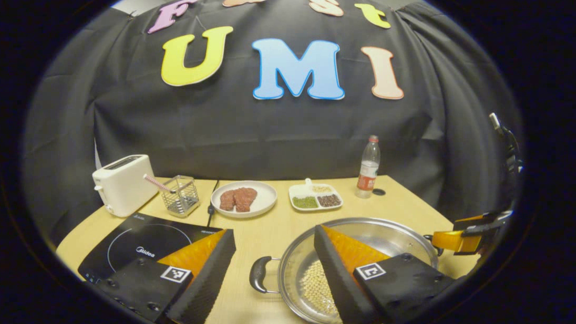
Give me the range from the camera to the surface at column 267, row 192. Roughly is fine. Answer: Close to 58 centimeters.
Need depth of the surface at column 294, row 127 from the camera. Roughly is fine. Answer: The depth is 64 centimeters.
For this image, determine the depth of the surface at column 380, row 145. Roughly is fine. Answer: Close to 68 centimeters.
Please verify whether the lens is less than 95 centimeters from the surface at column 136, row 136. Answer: Yes.
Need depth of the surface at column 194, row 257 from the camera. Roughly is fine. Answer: I'd estimate 9 centimeters.
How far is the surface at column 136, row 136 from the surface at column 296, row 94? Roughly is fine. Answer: That's roughly 78 centimeters.
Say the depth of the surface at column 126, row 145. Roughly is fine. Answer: 56 centimeters or so.
